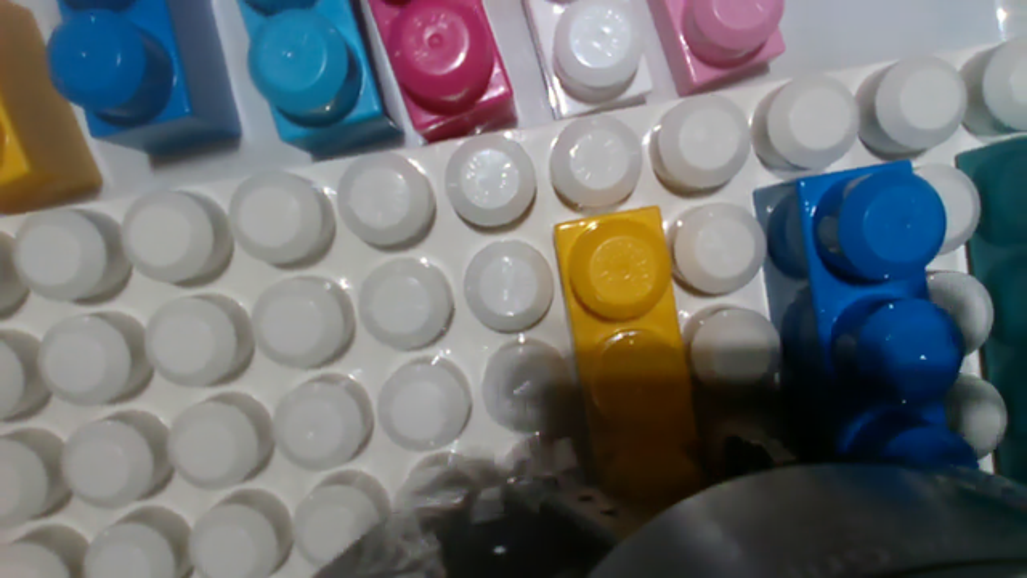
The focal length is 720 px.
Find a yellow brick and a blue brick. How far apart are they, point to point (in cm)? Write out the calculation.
Yellow brick: at (612, 246), depth ≈ 20.5 cm
Blue brick: at (140, 73), depth ≈ 19.8 cm
Offset in the image plane ≈ 13.7 cm
Depth offset = 20.5 - 19.8 = 0.7 cm
Straight-line distance = √(offset in the image plane² + depth offset²) = √(13.7² + 0.7²) = 13.7 cm
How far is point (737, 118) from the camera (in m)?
0.212
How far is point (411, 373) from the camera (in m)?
0.218
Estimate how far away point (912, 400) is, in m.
0.186
